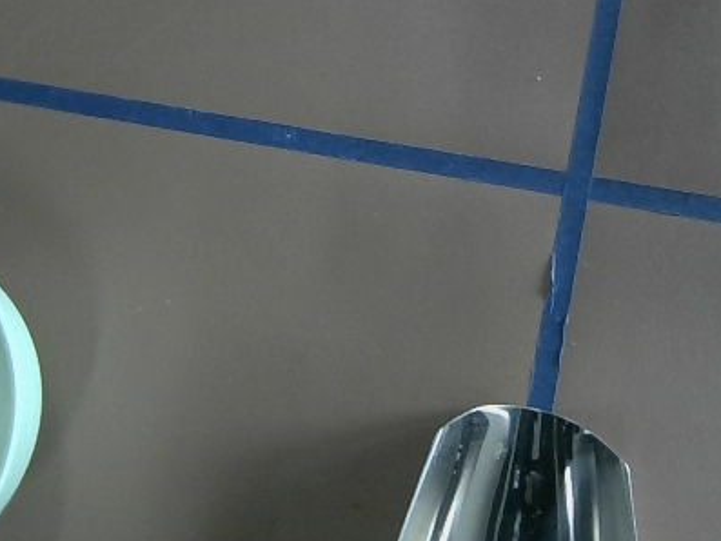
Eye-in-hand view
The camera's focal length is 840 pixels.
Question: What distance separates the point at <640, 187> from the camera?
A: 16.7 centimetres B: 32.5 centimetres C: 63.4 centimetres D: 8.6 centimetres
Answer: B

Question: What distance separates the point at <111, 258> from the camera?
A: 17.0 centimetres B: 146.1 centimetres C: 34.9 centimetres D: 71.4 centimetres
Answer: C

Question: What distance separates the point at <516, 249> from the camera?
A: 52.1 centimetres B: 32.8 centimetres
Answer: B

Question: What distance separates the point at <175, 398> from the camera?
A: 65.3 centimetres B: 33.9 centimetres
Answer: B

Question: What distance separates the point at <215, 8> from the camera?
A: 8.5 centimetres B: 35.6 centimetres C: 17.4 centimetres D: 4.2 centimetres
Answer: B

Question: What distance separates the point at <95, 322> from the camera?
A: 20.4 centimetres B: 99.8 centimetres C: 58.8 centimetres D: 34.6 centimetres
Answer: D

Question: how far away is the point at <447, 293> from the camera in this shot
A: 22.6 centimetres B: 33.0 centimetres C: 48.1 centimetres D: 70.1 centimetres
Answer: B

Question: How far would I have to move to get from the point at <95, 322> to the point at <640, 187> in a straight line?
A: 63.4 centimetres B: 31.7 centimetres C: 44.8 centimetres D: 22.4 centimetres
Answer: D

